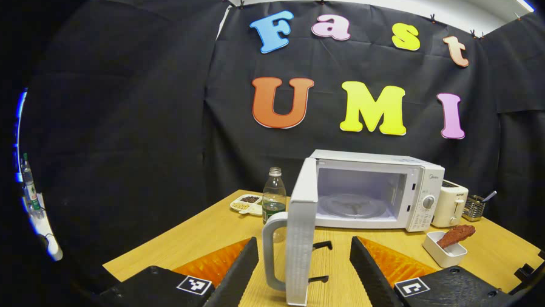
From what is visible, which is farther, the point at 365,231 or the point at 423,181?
the point at 365,231

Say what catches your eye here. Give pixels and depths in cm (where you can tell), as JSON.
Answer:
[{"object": "white microwave door", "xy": [300, 231]}, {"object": "light wooden table", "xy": [192, 238], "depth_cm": 44.0}, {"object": "white microwave oven", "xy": [377, 189]}]

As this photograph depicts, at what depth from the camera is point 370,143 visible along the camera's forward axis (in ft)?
2.699

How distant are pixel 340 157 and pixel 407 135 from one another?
530 mm

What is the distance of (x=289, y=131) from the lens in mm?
916

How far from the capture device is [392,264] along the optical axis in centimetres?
8.6

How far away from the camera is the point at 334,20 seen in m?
0.835

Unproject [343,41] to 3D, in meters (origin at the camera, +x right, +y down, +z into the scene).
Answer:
(0.352, -0.702, 0.840)

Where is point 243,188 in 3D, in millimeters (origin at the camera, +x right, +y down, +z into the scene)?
(-159, 207, 997)

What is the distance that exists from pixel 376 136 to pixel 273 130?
0.498 meters

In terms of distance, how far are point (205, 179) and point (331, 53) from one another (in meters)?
1.004

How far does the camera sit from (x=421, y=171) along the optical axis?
400mm

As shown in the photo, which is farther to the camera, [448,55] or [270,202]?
[448,55]

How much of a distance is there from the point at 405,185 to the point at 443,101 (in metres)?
0.687

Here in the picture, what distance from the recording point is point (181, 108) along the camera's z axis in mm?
833

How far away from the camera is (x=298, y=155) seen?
2.980 feet

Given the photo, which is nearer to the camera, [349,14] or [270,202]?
[270,202]

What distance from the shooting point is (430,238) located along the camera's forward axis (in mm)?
329
